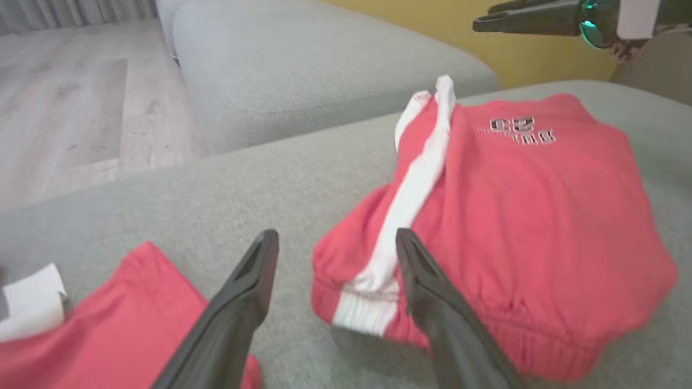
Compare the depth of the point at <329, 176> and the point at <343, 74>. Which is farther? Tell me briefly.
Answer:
The point at <343, 74>, by depth.
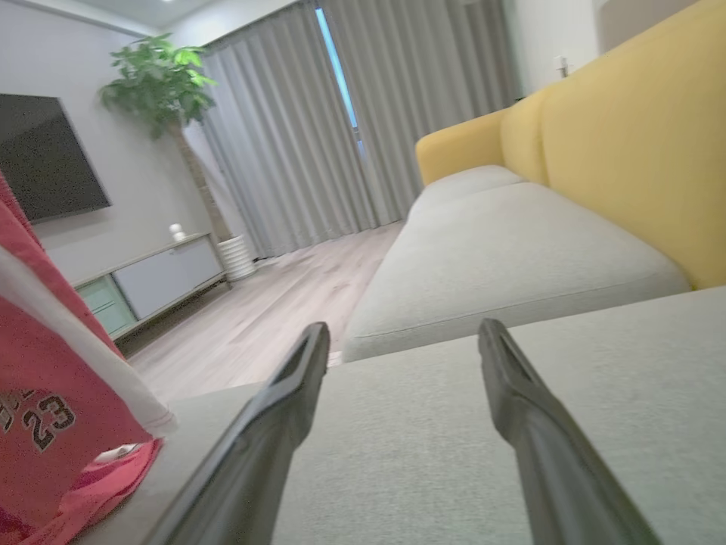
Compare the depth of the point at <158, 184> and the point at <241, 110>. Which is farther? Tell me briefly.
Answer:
The point at <241, 110>, by depth.
